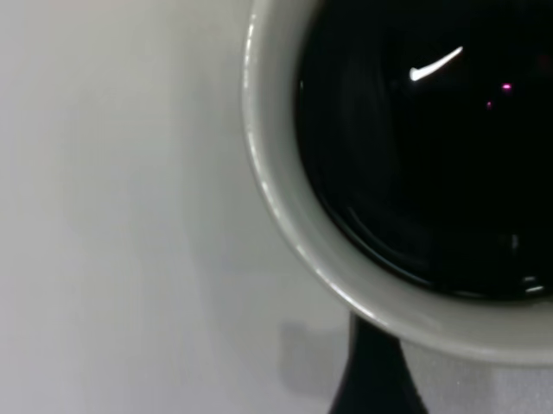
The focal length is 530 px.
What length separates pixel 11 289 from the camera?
0.757 ft

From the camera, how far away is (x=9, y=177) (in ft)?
0.737

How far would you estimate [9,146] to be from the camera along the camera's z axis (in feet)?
0.731
